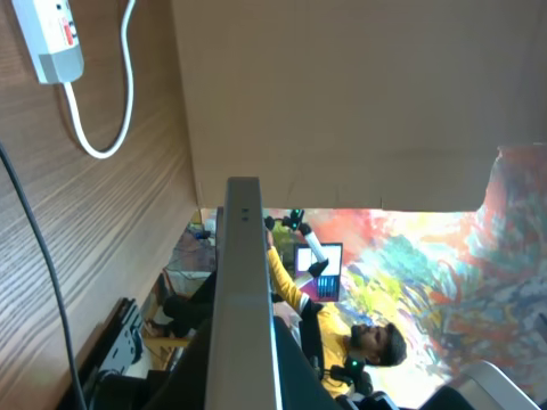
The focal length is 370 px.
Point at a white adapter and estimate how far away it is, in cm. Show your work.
Position in the image: (63, 60)
Endpoints: (28, 45), (75, 30)
Size in pixels = √((75 - 28)² + (45 - 30)²) = 49 px
Real size ≈ 5.2 cm
Distance from the camera = focal length × real size / size in pixels = 370 × 5.2 / 49 = 39.3 cm
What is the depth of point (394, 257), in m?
2.655
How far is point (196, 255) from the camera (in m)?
2.647
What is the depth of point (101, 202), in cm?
50.8
